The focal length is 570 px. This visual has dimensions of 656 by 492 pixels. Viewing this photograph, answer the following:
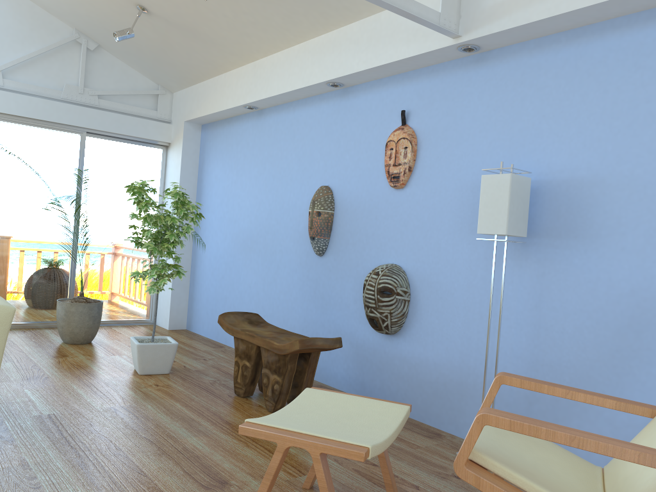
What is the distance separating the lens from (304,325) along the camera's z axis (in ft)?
14.6

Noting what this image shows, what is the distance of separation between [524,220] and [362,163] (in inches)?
57.2

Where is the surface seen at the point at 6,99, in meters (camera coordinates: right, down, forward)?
(-2.95, -1.34, 5.21)

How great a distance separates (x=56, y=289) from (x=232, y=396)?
2.88m

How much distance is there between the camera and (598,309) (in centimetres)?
265

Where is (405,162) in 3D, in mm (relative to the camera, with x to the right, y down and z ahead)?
(497, -534, 3630)

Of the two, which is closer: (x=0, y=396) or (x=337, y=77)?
(x=0, y=396)

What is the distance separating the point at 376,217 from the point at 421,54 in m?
1.09

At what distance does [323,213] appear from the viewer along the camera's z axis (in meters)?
4.22

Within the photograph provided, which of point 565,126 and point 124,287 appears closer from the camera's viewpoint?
point 565,126

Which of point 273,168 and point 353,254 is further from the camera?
point 273,168

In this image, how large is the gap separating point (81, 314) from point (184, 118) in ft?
7.57

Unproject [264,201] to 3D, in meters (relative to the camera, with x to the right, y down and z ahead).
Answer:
(-0.56, -0.39, 5.00)

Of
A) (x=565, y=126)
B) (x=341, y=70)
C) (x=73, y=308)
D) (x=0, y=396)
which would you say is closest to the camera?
(x=565, y=126)

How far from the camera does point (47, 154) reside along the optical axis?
551cm

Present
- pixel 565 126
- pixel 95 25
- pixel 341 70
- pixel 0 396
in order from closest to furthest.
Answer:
pixel 565 126, pixel 0 396, pixel 341 70, pixel 95 25

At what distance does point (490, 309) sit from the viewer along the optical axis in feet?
9.40

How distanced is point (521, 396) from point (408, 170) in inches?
59.4

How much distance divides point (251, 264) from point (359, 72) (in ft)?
6.83

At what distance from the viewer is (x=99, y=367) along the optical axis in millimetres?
4181

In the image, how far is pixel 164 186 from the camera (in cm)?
629

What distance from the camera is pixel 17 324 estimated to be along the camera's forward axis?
5418 mm

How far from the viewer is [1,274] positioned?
17.5ft
